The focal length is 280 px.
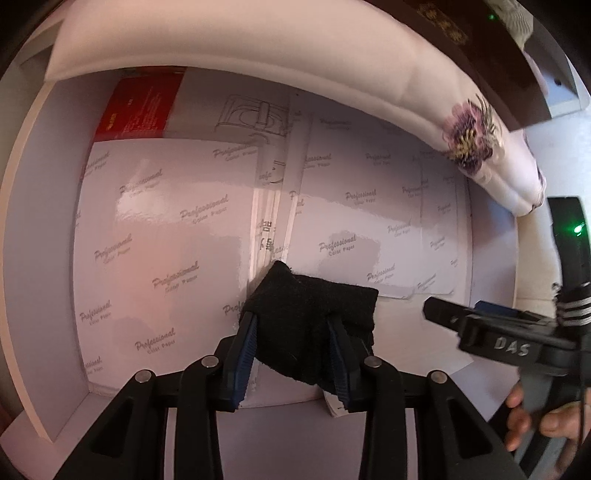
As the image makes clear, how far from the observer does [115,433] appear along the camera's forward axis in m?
0.044

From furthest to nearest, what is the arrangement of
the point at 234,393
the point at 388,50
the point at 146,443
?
the point at 388,50
the point at 234,393
the point at 146,443

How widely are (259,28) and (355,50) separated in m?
0.045

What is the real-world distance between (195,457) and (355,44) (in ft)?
0.509

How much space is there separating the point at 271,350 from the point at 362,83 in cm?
13.1

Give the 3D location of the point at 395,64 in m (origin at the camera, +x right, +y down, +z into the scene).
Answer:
(0.054, -0.093, 0.098)

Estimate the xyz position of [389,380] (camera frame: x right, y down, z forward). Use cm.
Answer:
(2.9, 3.6, 6.3)

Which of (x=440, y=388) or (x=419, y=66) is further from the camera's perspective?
(x=419, y=66)

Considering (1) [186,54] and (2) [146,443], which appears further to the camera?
(1) [186,54]

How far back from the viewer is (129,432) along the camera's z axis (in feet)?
0.140

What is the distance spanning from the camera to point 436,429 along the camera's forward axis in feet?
0.149

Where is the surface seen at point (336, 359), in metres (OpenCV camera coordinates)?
(0.016, 0.036, 0.081)

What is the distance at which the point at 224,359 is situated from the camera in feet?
0.250

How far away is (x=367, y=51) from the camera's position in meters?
0.092

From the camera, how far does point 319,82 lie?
0.107m

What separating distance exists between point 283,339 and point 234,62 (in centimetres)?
12.4

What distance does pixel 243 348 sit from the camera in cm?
8.1

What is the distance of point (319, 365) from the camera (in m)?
0.102

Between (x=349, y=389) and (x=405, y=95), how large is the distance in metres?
0.138

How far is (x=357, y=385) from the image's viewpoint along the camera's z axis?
0.065 m

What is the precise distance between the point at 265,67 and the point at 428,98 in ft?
0.295

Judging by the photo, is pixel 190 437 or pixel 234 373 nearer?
pixel 190 437

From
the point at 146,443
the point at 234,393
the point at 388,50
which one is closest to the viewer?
the point at 146,443
